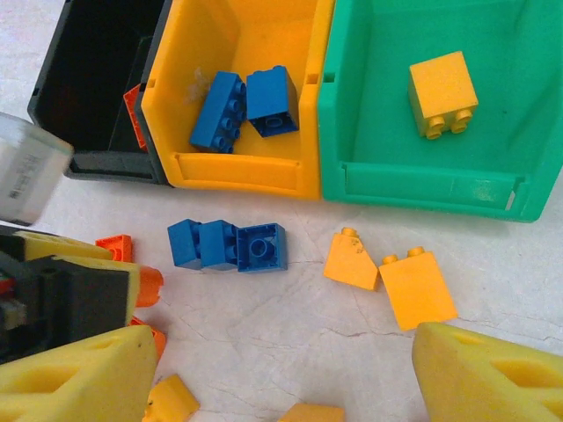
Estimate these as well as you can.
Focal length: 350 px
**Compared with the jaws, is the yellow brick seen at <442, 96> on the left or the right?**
right

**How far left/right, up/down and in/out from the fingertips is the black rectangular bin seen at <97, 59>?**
6.8 inches to the left; 2.3 inches up; 11.2 inches forward

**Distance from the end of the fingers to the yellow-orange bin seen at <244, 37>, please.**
~11.8 inches

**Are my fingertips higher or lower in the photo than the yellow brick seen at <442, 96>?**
lower

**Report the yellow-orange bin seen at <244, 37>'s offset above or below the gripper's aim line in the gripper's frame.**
3.0 inches up

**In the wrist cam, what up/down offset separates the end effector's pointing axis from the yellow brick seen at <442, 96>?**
1.7 inches up

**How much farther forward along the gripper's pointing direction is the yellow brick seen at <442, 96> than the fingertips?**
~6.2 inches

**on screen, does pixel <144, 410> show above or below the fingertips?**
below

